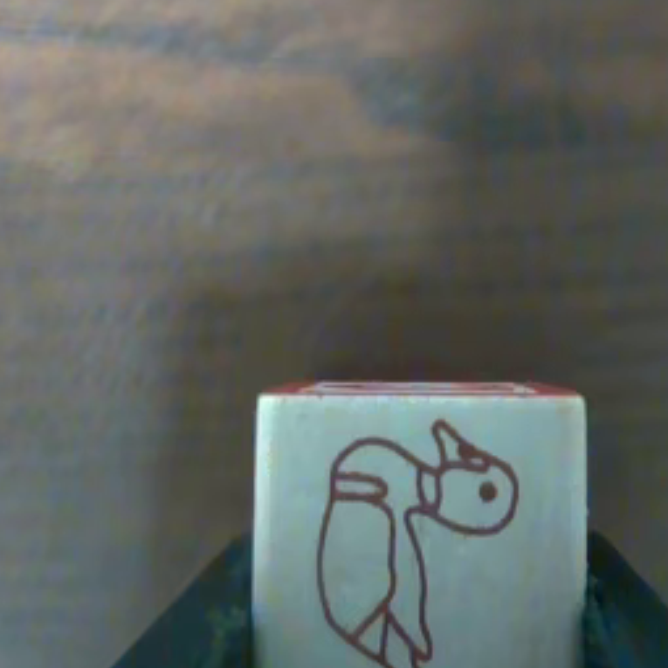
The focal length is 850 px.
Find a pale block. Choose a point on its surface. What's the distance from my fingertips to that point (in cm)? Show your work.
Where the fingertips would meet: at (406, 580), depth ≈ 9.5 cm
Pale block: at (423, 488), depth ≈ 7.6 cm
Forward = object depth - fingertip depth = 7.6 - 9.5 = -1.9 cm
Right of the fingertips ≈ 0.2 cm
Down from the fingertips ≈ -1.5 cm
Distance = √(forward² + right² + down²) = √((-1.9)² + 0.2² + (-1.5)²) = 2.4 cm
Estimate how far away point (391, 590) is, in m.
0.076
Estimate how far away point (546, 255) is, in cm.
10.8
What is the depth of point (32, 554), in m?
0.106
